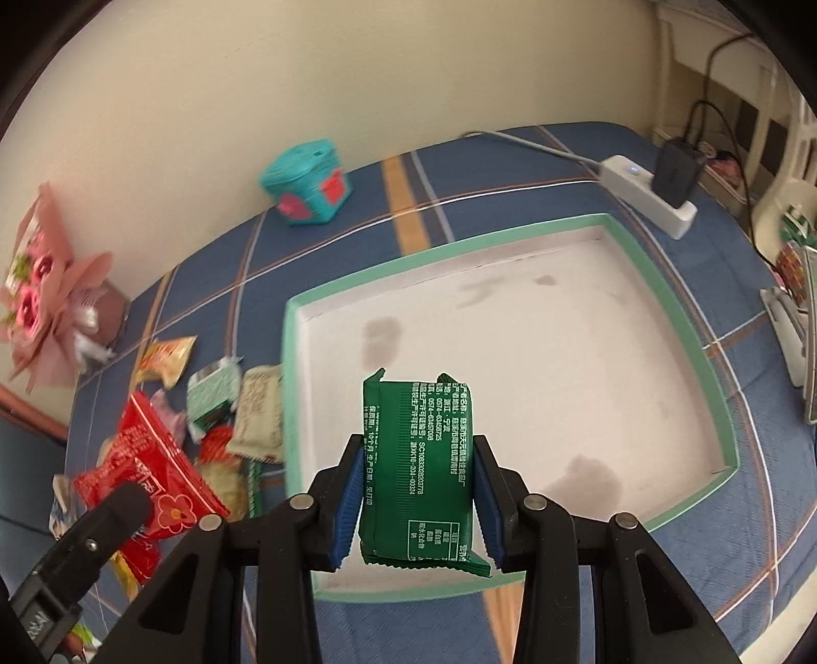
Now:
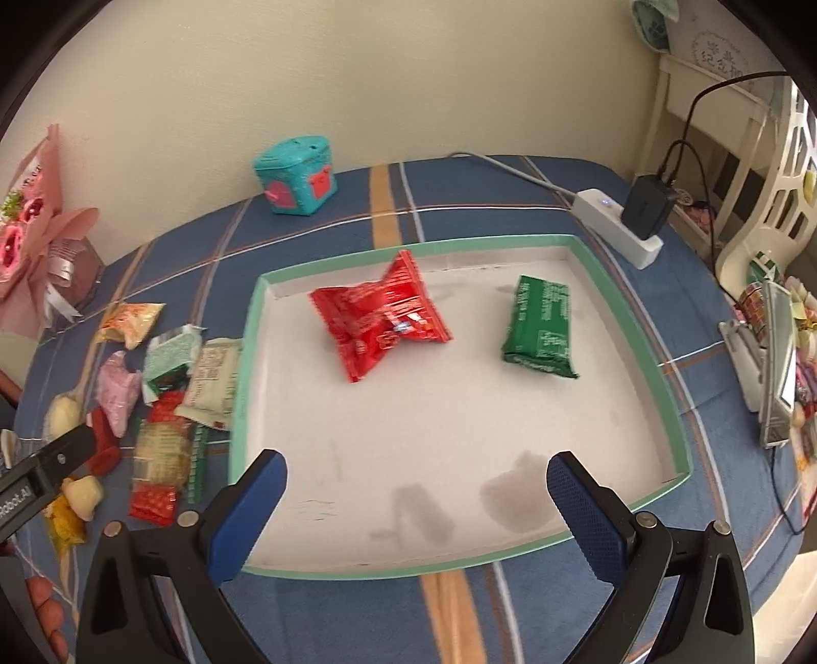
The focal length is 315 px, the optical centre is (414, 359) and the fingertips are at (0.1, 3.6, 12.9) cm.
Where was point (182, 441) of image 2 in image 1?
[237, 477]
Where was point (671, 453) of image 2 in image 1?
[719, 442]
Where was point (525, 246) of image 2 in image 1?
[558, 231]
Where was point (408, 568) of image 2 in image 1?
[470, 583]
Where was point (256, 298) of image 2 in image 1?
[288, 323]
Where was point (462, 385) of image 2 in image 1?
[510, 392]
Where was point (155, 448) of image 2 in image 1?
[212, 488]
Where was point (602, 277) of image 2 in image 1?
[640, 256]
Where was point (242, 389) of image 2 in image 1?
[288, 419]
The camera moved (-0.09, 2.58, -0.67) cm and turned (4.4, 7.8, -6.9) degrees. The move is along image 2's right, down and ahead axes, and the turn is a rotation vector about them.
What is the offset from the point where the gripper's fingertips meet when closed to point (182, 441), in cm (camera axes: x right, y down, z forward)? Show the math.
Match in image 1: (237, 477)
Lens distortion: noticeable, but triangulation still works here
Without the rotation = (237, 477) rotated by (-4.4, -7.8, 6.9) degrees = (152, 491)
Disparity in y = 491 - 441 = 50 px
Pixels from centre = 491 - 359 = 132 px
Depth = (focal length * move down - pixels from centre * move ahead) / disparity = (315 * 2.58 - 132 * (-0.67)) / 50 = (812.7 - (-88.44)) / 50 = 901.14 / 50 = 18.0 cm
Right of the camera: about -17.1 cm
Down from the camera: about 6.0 cm
From the fingertips = (right, down, depth) - fingertips = (-17.1, 6.0, 18.0) - (0.1, 3.6, 12.9) = (-17.2, 2.4, 5.1) cm
Between the fingers? no
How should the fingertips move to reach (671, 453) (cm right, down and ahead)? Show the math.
Match in image 1: (719, 442)
Lens distortion: too large to triangulate
Estimated depth: about 15.7 cm
Right of the camera: about 17.9 cm
Down from the camera: about 6.5 cm
From the fingertips = (right, down, depth) - fingertips = (17.9, 6.5, 15.7) - (0.1, 3.6, 12.9) = (17.8, 2.9, 2.8) cm
Between the fingers? no
